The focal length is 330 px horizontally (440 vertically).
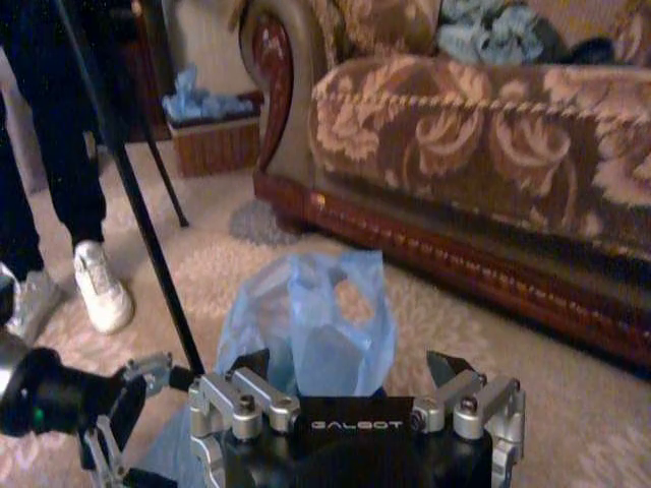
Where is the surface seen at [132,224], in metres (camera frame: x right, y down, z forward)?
(-0.745, -0.077, 1.244)

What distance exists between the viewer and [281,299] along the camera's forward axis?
441 mm

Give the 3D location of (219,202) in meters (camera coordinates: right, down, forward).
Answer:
(-0.465, -0.153, 1.395)

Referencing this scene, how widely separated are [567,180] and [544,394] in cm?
35.9

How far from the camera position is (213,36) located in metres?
2.33

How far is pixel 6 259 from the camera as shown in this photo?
764 mm

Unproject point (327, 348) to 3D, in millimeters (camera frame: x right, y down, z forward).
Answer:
(-2, 82, 371)

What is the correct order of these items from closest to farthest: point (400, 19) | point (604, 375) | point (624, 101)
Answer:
point (624, 101) → point (604, 375) → point (400, 19)

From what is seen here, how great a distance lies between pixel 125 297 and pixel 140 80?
5.540 feet

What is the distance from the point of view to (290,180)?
1107mm

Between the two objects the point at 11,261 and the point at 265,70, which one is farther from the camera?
the point at 265,70

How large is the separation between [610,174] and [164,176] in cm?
113.7

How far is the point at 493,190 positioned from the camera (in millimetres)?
666

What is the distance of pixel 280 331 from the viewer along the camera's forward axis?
42.1 cm

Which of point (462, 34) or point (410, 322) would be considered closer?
point (410, 322)

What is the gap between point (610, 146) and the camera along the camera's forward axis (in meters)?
0.55

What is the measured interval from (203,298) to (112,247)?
435 millimetres

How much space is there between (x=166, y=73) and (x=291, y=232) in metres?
1.60

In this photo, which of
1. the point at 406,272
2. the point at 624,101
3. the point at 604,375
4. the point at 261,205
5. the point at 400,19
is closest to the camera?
the point at 624,101

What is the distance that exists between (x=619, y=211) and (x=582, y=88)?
0.575ft

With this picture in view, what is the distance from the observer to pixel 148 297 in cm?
92.5

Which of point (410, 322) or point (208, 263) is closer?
point (410, 322)

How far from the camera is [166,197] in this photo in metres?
1.42
